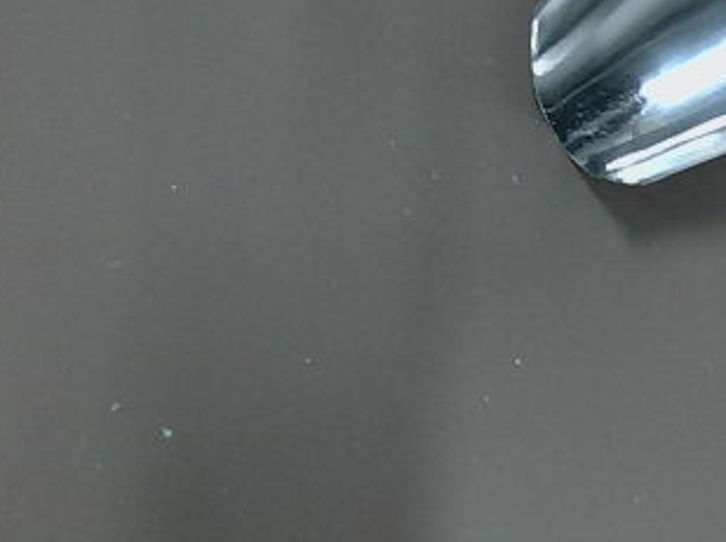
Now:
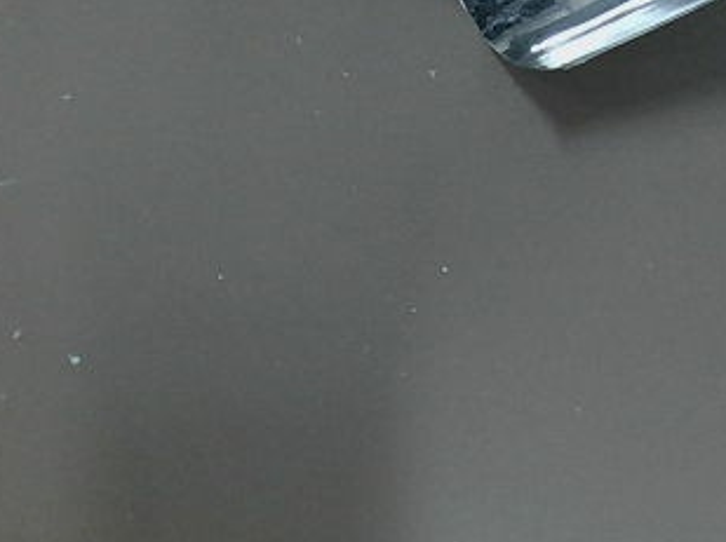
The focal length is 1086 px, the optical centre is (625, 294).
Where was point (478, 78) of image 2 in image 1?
[557, 185]
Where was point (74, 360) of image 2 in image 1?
[166, 433]
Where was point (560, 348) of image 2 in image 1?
[621, 441]
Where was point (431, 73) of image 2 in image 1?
[512, 180]
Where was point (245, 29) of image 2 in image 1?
[343, 131]
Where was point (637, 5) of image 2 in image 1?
[704, 132]
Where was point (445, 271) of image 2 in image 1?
[517, 364]
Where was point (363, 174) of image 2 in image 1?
[445, 271]
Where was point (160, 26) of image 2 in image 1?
[265, 126]
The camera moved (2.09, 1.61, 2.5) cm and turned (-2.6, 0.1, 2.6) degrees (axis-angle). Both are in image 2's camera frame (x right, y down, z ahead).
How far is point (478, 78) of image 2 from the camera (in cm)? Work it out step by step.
Same point in image 1: (557, 185)
Lens distortion: small
Corrected for the turn = (557, 185) rotated by (2.6, -0.1, -2.6) degrees = (549, 138)
Shift in x = 549 - 478 = 71 px
Pixels from centre = 549 - 625 = -76 px
Depth = (focal length * move right - pixels from centre * move ahead) / shift = (1086 * 2.09 - (-76) * 2.5) / 71 = (2269.74 - (-190)) / 71 = 2459.74 / 71 = 34.6 cm
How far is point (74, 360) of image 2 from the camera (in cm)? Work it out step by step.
Same point in image 1: (166, 433)
Lens distortion: small
Corrected for the turn = (166, 433) rotated by (2.6, -0.1, -2.6) degrees = (172, 404)
Shift in x = 172 - 74 = 98 px
Pixels from centre = 172 - 625 = -453 px
Depth = (focal length * move right - pixels from centre * move ahead) / shift = (1086 * 2.09 - (-453) * 2.5) / 98 = (2269.74 - (-1132.5)) / 98 = 3402.24 / 98 = 34.7 cm
